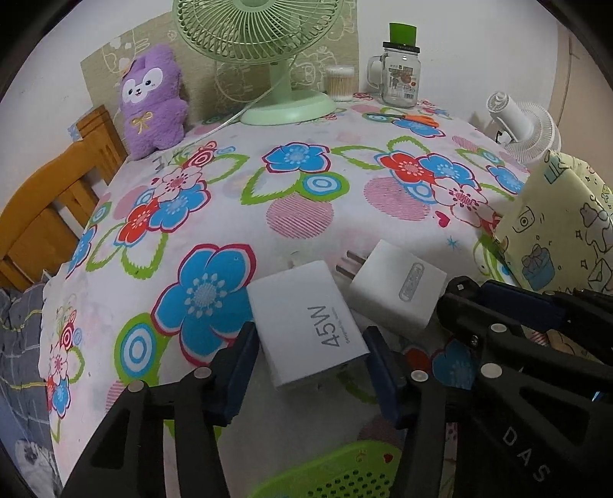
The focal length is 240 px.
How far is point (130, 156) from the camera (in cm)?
32.3
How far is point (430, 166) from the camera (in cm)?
22.6
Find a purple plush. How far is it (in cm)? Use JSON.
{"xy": [154, 111], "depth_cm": 26.6}
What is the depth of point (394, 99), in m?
0.351
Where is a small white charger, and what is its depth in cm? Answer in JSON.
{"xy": [397, 289], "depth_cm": 11.5}
